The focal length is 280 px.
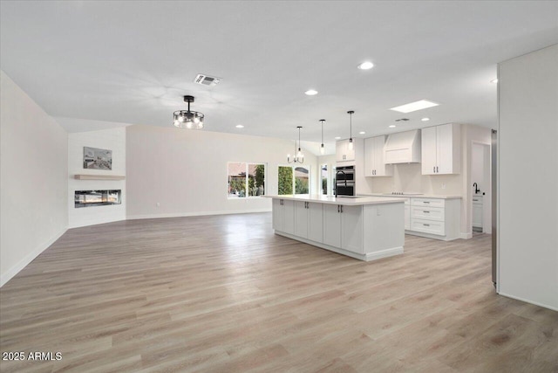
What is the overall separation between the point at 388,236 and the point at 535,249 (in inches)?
75.9

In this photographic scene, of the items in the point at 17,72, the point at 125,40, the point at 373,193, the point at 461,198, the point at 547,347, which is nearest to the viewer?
the point at 547,347

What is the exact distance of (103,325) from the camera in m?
2.34

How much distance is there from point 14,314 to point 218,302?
1.78m

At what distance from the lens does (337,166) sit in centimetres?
848

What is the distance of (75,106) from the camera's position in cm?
472

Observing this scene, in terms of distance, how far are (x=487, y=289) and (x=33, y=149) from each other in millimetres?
6397

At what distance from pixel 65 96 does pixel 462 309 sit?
5.66m

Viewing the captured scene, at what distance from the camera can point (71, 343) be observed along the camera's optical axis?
2072mm

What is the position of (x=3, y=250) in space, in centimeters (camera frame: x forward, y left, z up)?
(329, 320, -74)

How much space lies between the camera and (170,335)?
7.18 ft

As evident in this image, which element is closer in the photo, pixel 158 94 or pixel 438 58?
pixel 438 58

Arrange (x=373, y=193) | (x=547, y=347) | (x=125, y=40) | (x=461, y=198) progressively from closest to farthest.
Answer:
(x=547, y=347), (x=125, y=40), (x=461, y=198), (x=373, y=193)

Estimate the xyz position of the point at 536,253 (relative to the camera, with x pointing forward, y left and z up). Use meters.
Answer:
(2.72, -2.48, -0.65)

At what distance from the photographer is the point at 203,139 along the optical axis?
10.2 metres

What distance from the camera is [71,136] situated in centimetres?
750

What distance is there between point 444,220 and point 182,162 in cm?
803

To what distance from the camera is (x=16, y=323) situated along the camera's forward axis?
237 cm

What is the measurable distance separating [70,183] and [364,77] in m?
7.59

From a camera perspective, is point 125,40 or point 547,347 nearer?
point 547,347

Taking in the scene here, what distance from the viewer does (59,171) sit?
614cm

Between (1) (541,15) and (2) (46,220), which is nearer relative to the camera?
(1) (541,15)

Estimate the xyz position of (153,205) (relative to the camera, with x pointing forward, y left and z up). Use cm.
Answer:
(945, 418, -64)
